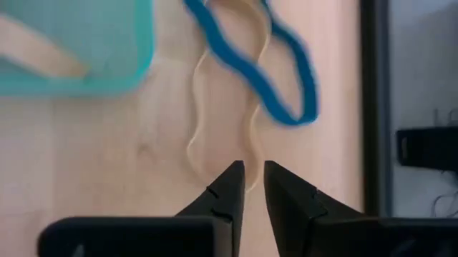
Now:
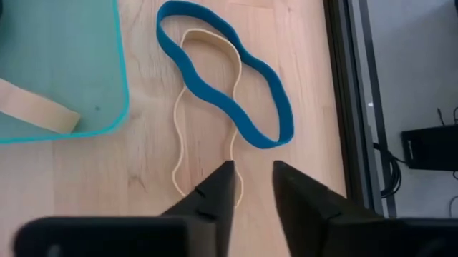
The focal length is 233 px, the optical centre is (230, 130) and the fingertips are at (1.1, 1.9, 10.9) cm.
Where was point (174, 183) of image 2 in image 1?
[188, 157]
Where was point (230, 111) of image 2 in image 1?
[256, 81]
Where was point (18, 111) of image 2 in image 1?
[18, 50]
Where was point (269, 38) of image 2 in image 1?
[299, 6]
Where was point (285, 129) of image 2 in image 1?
[310, 108]
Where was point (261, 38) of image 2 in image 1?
[291, 5]
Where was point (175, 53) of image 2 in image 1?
[199, 10]
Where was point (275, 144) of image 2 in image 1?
[298, 123]
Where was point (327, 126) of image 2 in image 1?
[351, 110]
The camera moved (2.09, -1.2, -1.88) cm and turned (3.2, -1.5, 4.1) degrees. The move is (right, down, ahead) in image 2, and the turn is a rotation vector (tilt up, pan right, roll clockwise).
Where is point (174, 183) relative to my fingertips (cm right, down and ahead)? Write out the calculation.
Match in image 1: (188, 157)
Lens distortion: small
Corrected for the turn = (188, 157) rotated by (-3.2, 1.5, -4.1) degrees = (196, 173)
Parallax in x = 196 − 174 = 22 px
Pixels from centre = 196 − 230 = -34 px
Depth = (focal length × move right − pixels from centre × move ahead) / parallax = (233 × 2.09 − (-34) × (-1.88)) / 22 = (486.97 − 63.92) / 22 = 423.05 / 22 = 19.2 cm
Right of the camera = (x − centre x) × depth / focal length = (174 − 230) × 19.2 / 233 = -4.6 cm
Down from the camera = (y − centre y) × depth / focal length = (183 − 130) × 19.2 / 233 = 4.4 cm
From the fingertips = (right, down, depth) − fingertips = (-4.6, 4.4, 19.2) − (1.1, 1.9, 10.9) = (-5.7, 2.5, 8.3) cm
Would closing now pinch that exact spot? no
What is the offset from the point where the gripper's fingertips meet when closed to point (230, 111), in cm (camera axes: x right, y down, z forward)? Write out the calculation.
Match in image 1: (256, 81)
Lens distortion: small
Corrected for the turn = (256, 81) rotated by (-3.2, 1.5, -4.1) degrees = (259, 92)
Parallax in x = 259 − 230 = 29 px
Pixels from centre = 259 − 230 = 29 px
Depth = (focal length × move right − pixels from centre × move ahead) / parallax = (233 × 2.09 − 29 × (-1.88)) / 29 = (486.97 − (-54.52)) / 29 = 541.49 / 29 = 18.7 cm
Right of the camera = (x − centre x) × depth / focal length = (230 − 230) × 18.7 / 233 = 0.0 cm
Down from the camera = (y − centre y) × depth / focal length = (111 − 130) × 18.7 / 233 = -1.5 cm
From the fingertips = (right, down, depth) − fingertips = (0.0, -1.5, 18.7) − (1.1, 1.9, 10.9) = (-1.1, -3.4, 7.8) cm
Would closing now pinch that exact spot? no
